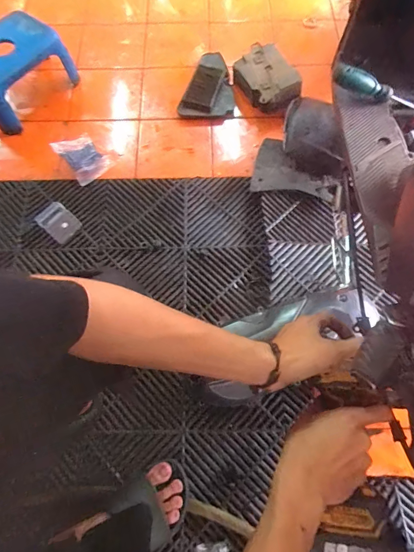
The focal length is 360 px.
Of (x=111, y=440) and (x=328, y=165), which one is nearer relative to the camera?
(x=111, y=440)

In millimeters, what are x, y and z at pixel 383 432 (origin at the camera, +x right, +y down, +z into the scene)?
(343, 304, 697)

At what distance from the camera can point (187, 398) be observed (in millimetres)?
728

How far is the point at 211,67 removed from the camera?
3.448ft

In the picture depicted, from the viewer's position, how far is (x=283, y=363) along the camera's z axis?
15.59 inches

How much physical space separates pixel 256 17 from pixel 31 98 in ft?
2.513

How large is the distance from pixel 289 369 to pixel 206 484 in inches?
16.31

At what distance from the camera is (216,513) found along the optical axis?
0.651 metres

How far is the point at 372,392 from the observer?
16.94 inches

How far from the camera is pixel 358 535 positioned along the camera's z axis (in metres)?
0.385

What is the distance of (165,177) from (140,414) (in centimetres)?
57.4

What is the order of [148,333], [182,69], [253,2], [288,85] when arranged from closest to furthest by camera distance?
1. [148,333]
2. [288,85]
3. [182,69]
4. [253,2]

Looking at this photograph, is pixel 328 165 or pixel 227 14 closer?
pixel 328 165

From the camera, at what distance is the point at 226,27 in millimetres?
1144

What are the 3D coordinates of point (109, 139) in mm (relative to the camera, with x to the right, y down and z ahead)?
(-266, -371, 973)

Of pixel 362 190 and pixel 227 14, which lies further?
pixel 227 14

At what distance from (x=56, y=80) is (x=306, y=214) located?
84.3cm

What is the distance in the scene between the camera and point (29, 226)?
87.1cm

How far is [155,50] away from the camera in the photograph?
3.608ft

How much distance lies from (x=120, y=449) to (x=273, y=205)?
0.637 meters

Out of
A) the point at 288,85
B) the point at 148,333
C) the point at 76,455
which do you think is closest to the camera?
the point at 148,333

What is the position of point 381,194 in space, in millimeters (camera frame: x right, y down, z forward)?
(239, -111, 490)

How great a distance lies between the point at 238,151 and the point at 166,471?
77.2 cm
